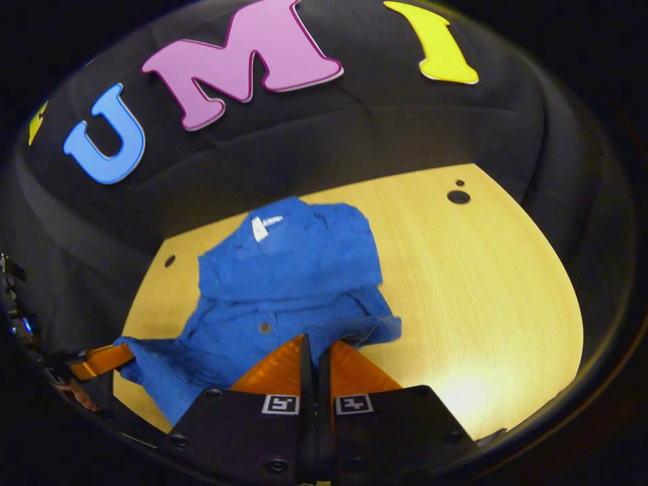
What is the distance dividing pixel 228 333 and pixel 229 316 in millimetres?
40

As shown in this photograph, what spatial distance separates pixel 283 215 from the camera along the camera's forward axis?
0.547 m

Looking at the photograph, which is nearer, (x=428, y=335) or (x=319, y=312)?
(x=428, y=335)

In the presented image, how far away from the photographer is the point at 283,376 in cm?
8.4

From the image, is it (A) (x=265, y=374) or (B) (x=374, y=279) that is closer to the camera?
(A) (x=265, y=374)

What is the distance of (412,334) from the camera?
0.890 feet

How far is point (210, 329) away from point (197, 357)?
72mm

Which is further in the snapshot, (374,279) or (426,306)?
(374,279)

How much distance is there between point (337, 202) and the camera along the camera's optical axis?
0.537 m

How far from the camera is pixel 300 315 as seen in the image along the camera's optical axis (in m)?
0.332

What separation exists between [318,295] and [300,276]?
0.062 m

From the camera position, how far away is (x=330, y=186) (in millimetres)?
567

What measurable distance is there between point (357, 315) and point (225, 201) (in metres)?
0.500

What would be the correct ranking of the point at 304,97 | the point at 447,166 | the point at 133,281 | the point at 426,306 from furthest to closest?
the point at 133,281
the point at 447,166
the point at 304,97
the point at 426,306

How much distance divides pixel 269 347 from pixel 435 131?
638mm

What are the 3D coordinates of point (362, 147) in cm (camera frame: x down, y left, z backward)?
(-25.8, -9.4, -46.4)

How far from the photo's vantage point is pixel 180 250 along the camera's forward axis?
0.601m

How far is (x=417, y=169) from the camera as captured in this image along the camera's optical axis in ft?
1.721

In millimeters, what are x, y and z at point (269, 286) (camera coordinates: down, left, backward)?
(92, 100, -383)

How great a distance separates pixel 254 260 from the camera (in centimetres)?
46.0

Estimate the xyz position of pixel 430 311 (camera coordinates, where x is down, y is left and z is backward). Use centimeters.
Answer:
(11.7, -16.6, -28.7)

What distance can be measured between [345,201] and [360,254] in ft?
0.662

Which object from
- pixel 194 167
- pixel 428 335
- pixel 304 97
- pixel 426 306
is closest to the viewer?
pixel 428 335
